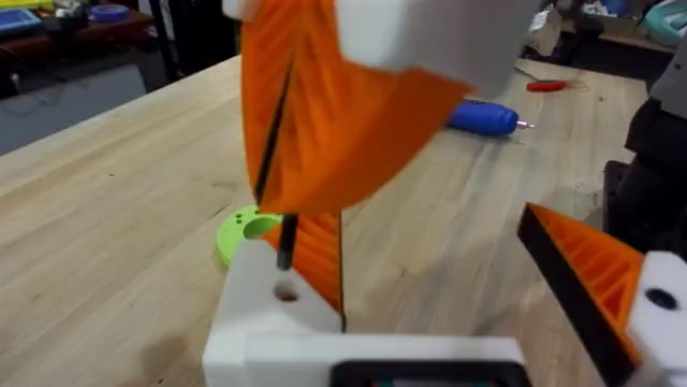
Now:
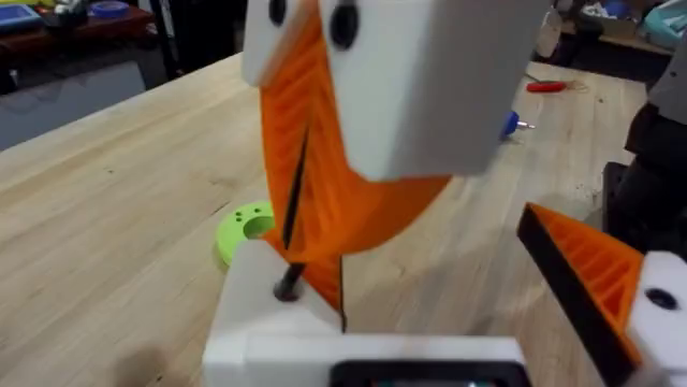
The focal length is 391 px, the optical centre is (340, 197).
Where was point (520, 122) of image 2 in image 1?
[519, 121]
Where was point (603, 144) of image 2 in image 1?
[604, 143]
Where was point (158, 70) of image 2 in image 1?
[158, 72]
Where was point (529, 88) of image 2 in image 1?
[529, 88]
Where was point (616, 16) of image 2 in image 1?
[616, 14]
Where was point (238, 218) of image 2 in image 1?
[239, 220]
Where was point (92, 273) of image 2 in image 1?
[93, 276]
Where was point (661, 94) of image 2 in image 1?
[663, 88]
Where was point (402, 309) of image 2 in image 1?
[402, 309]
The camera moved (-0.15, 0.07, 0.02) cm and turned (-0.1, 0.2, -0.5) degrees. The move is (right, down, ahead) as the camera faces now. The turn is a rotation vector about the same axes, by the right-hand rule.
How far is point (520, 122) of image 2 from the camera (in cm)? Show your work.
In image 1: (519, 121)
Lens distortion: small
With the camera's turn undone = (519, 121) rotated by (0.1, -0.2, 0.5) degrees = (518, 122)
Shift in x = 518 − 520 = -2 px, too small to triangulate
Depth ≈ 62.7 cm
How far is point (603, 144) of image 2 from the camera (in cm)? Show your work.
In image 1: (604, 143)
Lens distortion: small
With the camera's turn undone = (604, 143) rotated by (0.1, -0.2, 0.5) degrees = (603, 145)
Shift in y = 145 − 144 = 1 px, too small to triangulate
Depth ≈ 58.5 cm
